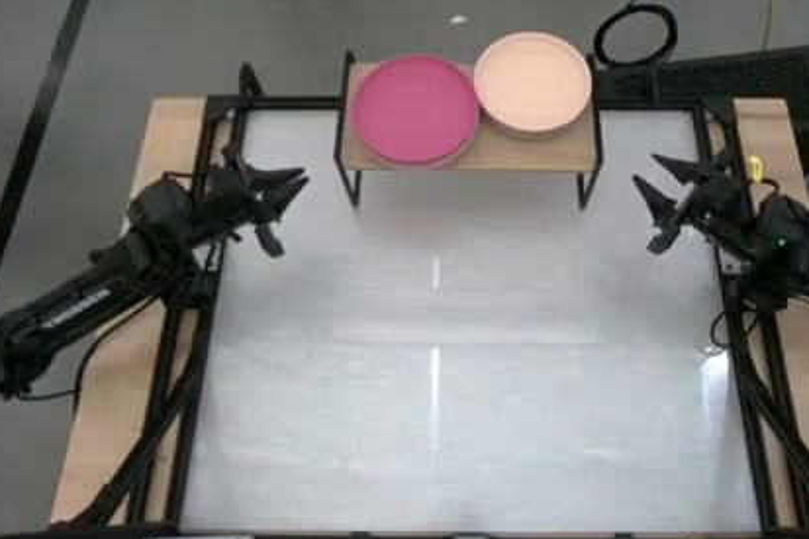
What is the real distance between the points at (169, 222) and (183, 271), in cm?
12.9
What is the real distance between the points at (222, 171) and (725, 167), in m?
0.698
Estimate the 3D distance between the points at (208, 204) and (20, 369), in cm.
33.2
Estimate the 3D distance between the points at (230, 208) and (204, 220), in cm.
4.6
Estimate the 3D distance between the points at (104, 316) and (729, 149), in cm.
93.1
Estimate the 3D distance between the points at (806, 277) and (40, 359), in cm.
106.5
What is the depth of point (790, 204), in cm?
78.6
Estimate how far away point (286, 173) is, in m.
0.920
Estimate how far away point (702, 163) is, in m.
0.881
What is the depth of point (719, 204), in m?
0.805
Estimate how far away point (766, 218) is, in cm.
78.2
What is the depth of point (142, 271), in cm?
85.2
